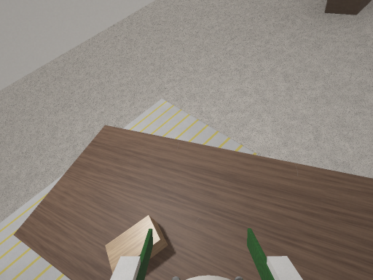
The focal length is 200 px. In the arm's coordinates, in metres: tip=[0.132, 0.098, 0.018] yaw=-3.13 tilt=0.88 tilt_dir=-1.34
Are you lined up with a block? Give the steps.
Block: pixel (134, 241)
Where the gripper would land if lowered straight down: (216, 257)
Error right in the picture ≈ -0.098 m
Error up in the picture ≈ 0.017 m
Picture right, in the arm's axes = (cos(yaw), sin(yaw)) = (cos(-3.13), sin(-3.13)) = (-1.000, -0.012)
Picture up, in the arm's axes = (-sin(yaw), cos(yaw)) = (0.012, -1.000)
Move = error right * picture right + error up * picture up = -0.098 * (-1.000, -0.012) + 0.017 * (0.012, -1.000) = (0.098, -0.016) m
Goal = tip + move = (0.132, 0.098) + (0.098, -0.016) = (0.230, 0.082) m
Length of the move = sqrt(0.098^2 + (-0.016)^2) = 0.099 m
Lined up (within 0.02 m)? 0.099 >= 0.02, so no
